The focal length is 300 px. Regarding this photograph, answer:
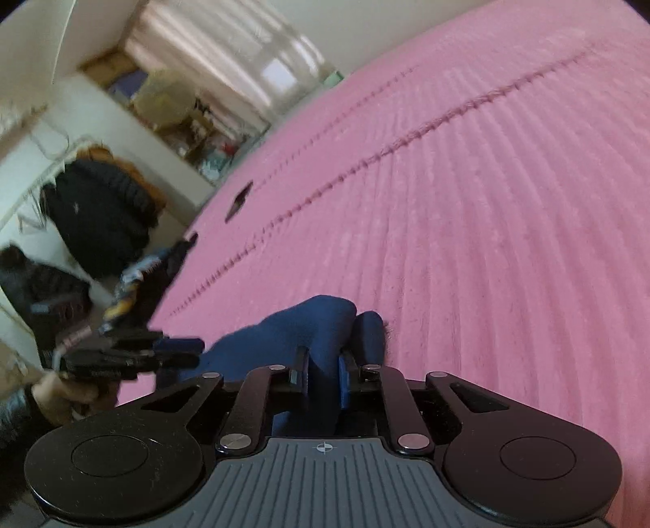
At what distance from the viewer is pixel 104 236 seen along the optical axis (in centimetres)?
125.0

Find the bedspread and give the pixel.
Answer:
[488, 203]

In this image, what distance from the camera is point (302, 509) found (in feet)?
0.131

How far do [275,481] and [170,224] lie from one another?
2116mm

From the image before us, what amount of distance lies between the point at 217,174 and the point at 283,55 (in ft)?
3.569

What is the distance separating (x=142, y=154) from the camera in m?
1.867

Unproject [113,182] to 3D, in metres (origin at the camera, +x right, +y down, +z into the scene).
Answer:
(-1.050, -0.506, 1.215)

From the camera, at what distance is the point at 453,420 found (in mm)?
65

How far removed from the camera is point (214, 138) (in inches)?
90.28

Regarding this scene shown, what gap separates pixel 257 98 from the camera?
2.074 m

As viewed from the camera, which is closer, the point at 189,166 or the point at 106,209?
the point at 106,209

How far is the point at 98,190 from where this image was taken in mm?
1184

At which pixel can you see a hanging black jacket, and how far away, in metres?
[98, 211], 1.201 metres

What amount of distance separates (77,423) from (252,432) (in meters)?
0.045

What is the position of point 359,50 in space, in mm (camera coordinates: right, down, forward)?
(162, -978, 1001)

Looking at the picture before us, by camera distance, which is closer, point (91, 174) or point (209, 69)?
point (91, 174)

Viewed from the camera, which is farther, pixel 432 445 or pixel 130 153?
pixel 130 153

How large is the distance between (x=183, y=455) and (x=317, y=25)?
4.685 ft

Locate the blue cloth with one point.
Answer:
(309, 325)

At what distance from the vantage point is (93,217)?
1199 mm
